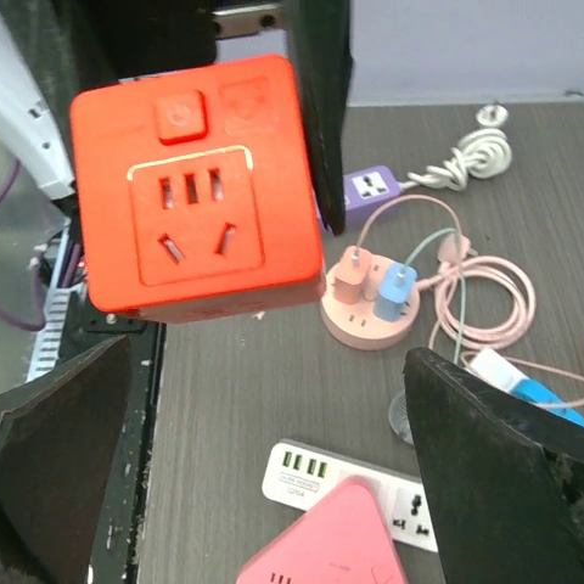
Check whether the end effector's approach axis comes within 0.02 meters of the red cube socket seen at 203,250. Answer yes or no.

No.

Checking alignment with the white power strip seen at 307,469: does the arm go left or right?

Right, no doubt.

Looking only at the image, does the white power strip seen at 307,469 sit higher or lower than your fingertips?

The white power strip seen at 307,469 is lower in the image.

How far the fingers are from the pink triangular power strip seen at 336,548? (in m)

0.32 meters from the fingertips.

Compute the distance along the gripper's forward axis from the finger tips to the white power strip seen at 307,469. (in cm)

Around 9 centimeters to go.

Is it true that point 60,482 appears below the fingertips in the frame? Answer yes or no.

Yes.

